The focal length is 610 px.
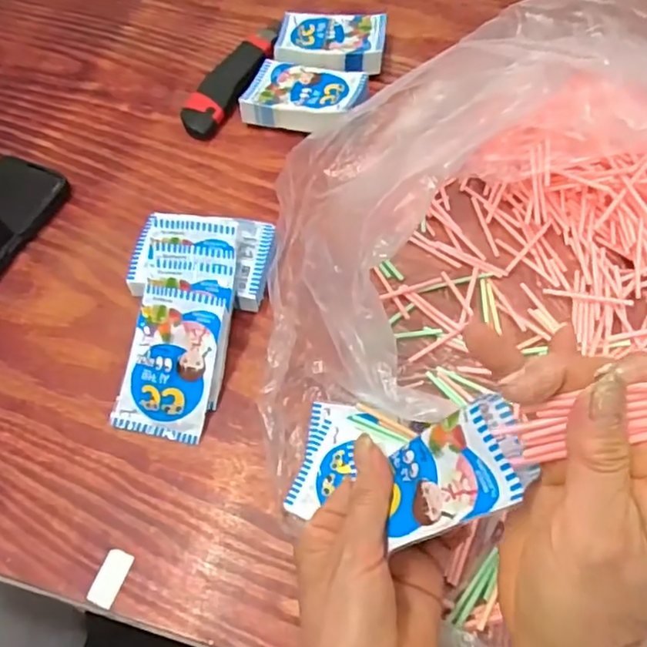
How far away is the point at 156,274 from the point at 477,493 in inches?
11.34

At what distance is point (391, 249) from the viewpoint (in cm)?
37.7

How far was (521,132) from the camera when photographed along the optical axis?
49.0cm

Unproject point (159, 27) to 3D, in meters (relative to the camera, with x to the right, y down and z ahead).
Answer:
(-0.180, -0.325, 0.663)

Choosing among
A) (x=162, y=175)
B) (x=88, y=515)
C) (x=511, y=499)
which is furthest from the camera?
(x=162, y=175)

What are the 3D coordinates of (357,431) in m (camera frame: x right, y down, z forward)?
(0.023, 0.074, 0.412)

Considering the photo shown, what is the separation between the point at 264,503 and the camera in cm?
40.0

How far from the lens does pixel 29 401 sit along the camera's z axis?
1.465 ft

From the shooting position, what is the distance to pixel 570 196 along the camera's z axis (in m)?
0.49

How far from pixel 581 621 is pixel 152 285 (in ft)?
1.12

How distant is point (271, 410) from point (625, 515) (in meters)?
0.24

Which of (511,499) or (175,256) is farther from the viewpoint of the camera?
(175,256)

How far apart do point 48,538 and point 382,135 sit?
0.35 metres

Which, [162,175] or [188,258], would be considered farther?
[162,175]

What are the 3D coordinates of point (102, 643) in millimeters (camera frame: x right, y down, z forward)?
(-192, 278, 525)

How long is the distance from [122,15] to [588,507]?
0.70 m

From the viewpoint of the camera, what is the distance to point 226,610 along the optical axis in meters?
0.37

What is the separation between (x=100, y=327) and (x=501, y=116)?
0.33 m

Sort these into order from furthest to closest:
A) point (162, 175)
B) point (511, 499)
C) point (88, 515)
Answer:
point (162, 175) > point (88, 515) > point (511, 499)

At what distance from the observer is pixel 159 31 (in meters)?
0.66

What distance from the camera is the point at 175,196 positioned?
1.764ft

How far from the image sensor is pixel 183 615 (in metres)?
0.37
